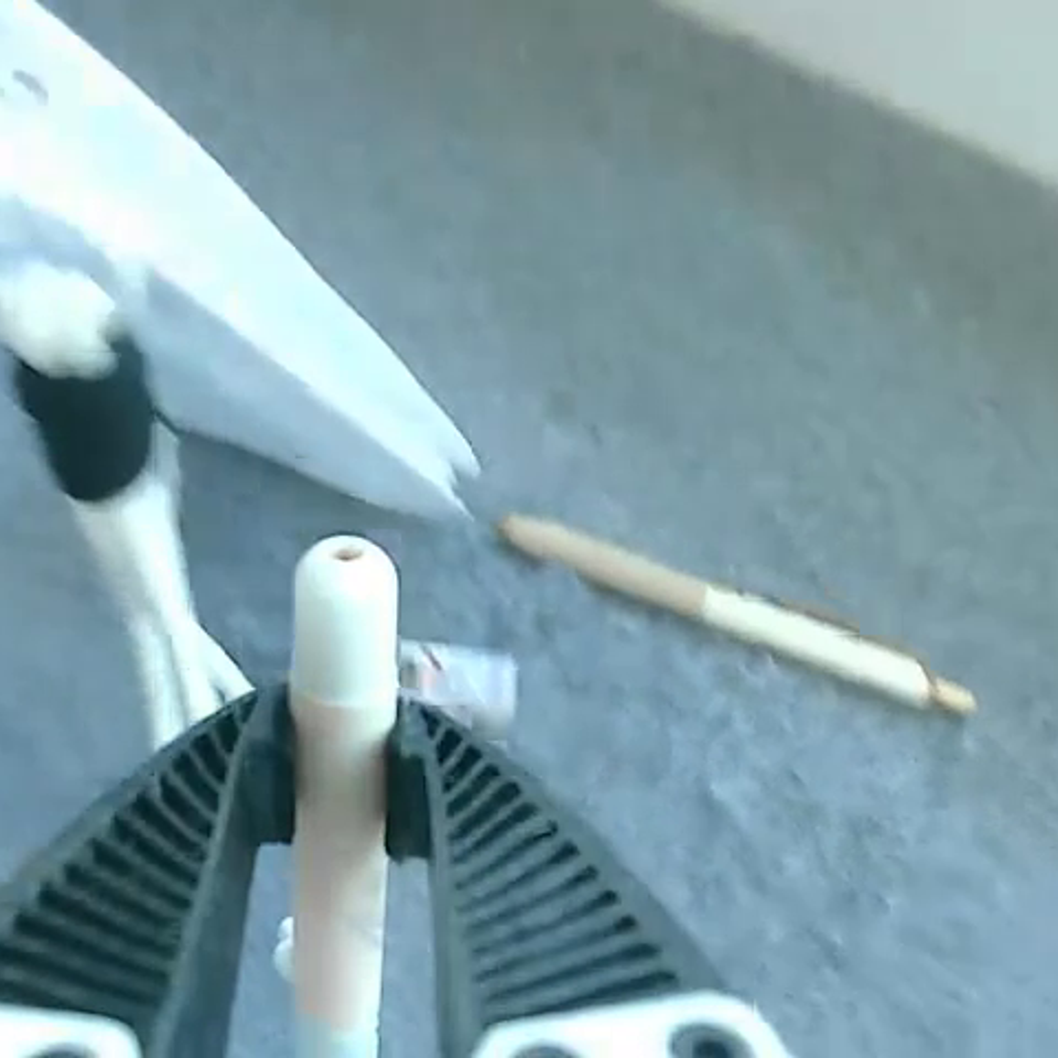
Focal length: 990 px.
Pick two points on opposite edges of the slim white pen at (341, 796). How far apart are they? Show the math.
Real size ~ 1.2 cm
Endpoints: (295, 796), (385, 797)
Apparent size = sqrt((385 - 295)**2 + (797 - 796)**2) = 90 px
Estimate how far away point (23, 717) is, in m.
0.283
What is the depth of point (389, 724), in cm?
12.4
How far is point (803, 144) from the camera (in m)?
0.428
